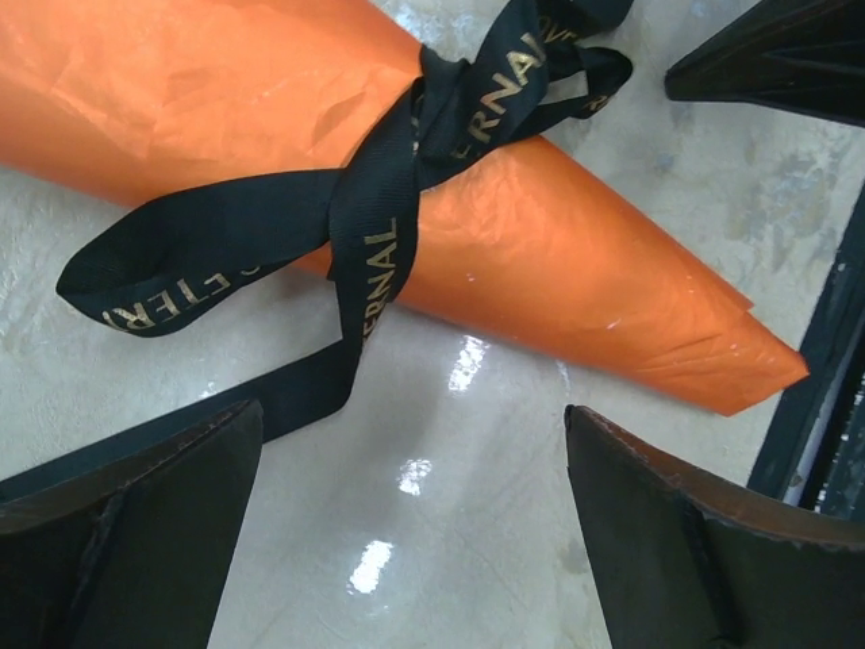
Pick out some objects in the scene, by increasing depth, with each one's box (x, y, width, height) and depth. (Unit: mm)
1. orange paper bouquet wrap: [0, 0, 807, 414]; 136 mm
2. black ribbon: [57, 0, 576, 445]; 151 mm

